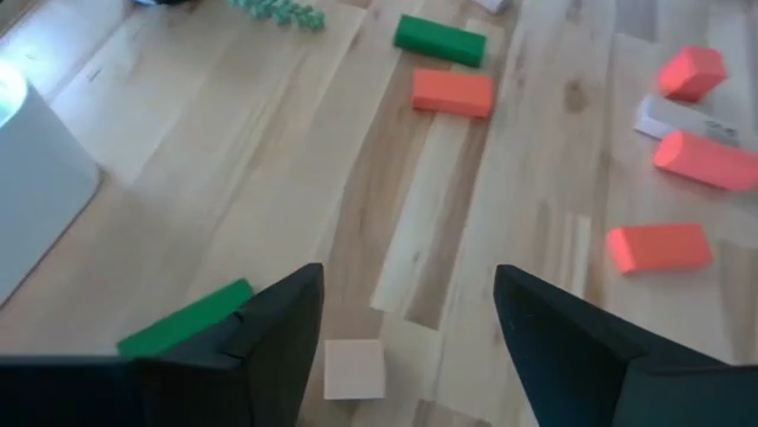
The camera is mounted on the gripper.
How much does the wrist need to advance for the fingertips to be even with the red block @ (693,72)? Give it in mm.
231mm

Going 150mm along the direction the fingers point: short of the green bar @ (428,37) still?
Yes

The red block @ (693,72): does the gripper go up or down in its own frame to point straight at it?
Up

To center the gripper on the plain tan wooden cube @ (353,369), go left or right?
Left

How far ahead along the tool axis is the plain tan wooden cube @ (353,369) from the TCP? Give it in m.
0.073m

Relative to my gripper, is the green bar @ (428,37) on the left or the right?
Right

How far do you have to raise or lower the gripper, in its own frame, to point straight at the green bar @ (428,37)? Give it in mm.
Up 87mm

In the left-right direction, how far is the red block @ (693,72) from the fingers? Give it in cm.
Right 24.0cm

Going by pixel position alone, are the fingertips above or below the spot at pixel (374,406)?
Above

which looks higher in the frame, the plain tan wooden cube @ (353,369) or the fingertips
The fingertips

